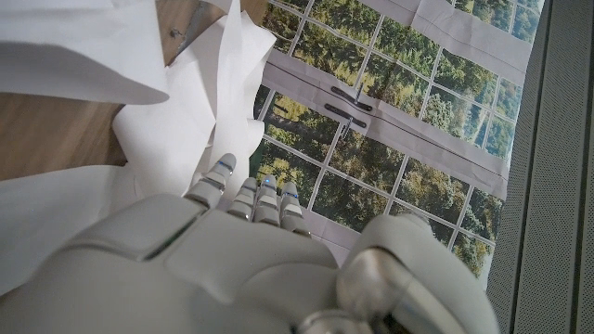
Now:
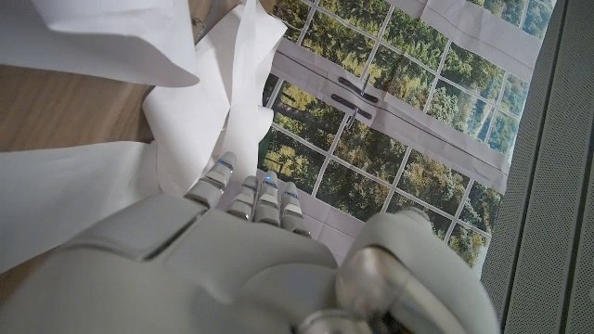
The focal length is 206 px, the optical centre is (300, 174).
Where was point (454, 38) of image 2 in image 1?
[445, 45]
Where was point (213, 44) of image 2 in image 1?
[196, 57]
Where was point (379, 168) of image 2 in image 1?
[376, 177]
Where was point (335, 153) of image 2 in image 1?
[331, 164]
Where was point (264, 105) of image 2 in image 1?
[256, 117]
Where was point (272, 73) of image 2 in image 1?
[263, 85]
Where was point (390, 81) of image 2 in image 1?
[383, 89]
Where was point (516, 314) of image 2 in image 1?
[523, 321]
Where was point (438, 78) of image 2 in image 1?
[432, 84]
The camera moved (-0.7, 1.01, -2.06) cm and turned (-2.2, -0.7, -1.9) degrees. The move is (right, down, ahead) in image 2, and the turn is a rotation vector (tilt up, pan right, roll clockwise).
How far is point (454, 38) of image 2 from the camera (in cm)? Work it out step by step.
Same point in image 1: (445, 45)
Lens distortion: small, but non-square pixels can throw off triangulation
Estimated depth ≈ 61.7 cm
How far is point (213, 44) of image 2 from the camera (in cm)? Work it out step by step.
Same point in image 1: (196, 57)
Lens distortion: small, but non-square pixels can throw off triangulation
Estimated depth ≈ 27.3 cm
